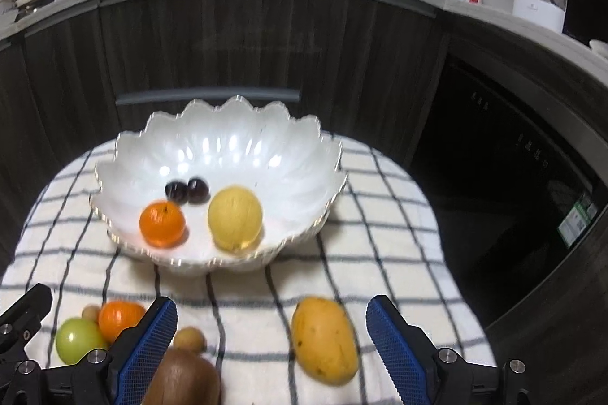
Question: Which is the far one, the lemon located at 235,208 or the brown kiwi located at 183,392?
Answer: The lemon.

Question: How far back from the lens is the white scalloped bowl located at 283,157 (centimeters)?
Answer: 36.9 cm.

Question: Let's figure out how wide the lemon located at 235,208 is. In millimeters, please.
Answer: 52 mm.

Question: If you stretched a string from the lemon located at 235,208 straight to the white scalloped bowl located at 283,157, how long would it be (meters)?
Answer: 0.148 m.

